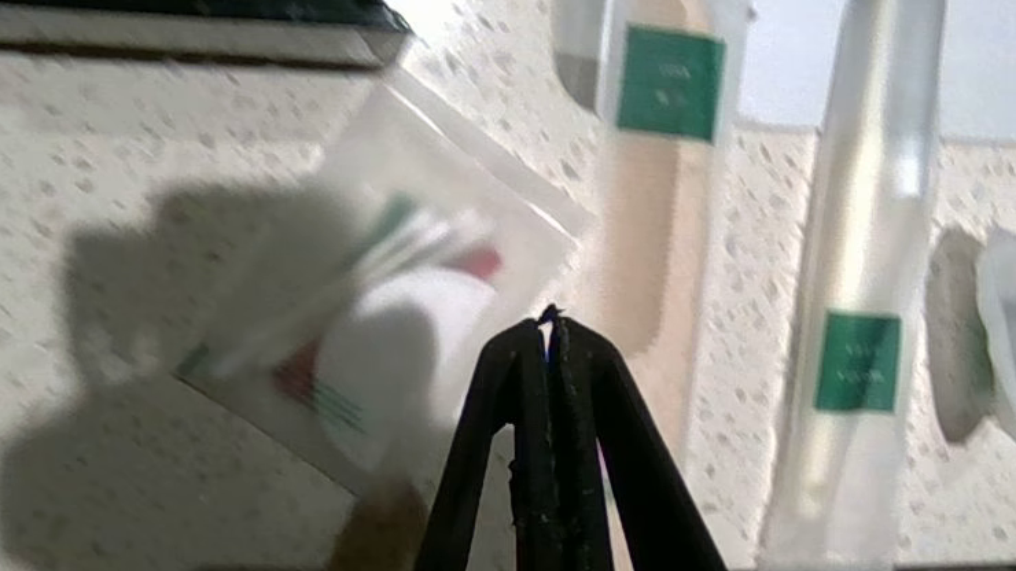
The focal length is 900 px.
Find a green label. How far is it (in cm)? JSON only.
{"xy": [670, 80], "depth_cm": 24.3}
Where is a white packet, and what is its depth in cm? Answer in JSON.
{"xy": [829, 537], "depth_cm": 26.0}
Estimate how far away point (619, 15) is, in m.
0.241
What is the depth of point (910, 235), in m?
0.249
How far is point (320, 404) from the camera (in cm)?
23.9
